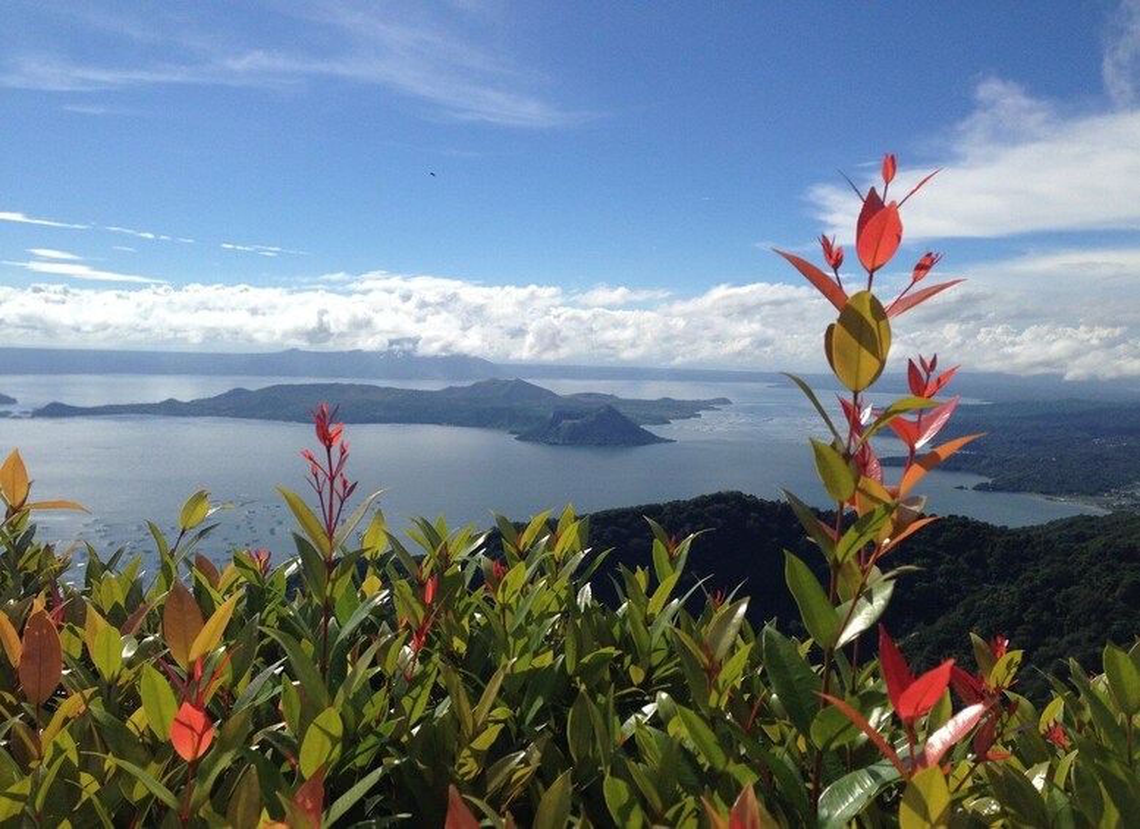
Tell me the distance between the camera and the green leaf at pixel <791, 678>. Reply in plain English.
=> I'd estimate 48.7 cm.
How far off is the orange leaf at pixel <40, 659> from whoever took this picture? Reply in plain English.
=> That's 56.8 cm.
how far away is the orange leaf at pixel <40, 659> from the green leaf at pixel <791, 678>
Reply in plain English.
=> About 50.4 cm, straight-line.
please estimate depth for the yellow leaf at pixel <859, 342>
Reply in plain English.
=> It's about 44.1 cm away.
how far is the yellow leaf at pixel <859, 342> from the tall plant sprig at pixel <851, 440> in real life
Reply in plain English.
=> My estimate is 6.0 cm.
